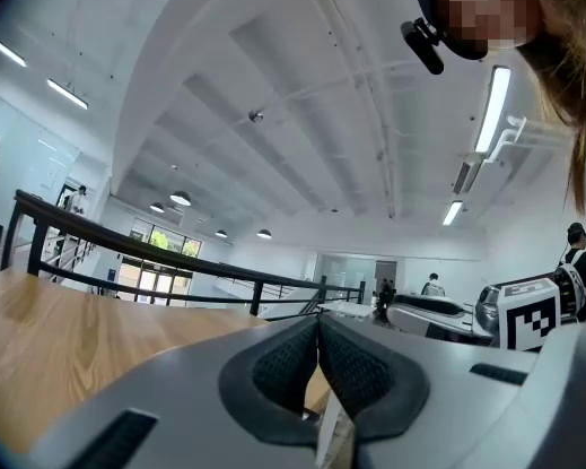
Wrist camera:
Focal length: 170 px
Depth reading at the surface at 412,274? No need to be exact. Tell me briefly.

Estimated at 15 feet.

Guess how far the surface at 176,140 is from the lens. No need to be exact. Tell me briefly.

About 12 feet from the camera.

What depth does the camera see the surface at 412,132 at? No need to be exact. Tell me briefly.

Roughly 7 feet.

Judging from the image, how far is the surface at 176,140 from the surface at 293,139? No need to be exact. Tell me briefly.

Looks like 10 feet.

Any idea how far the surface at 449,226 is from the surface at 412,132? No need to be exact. Tell me briefly.

Close to 13 feet.

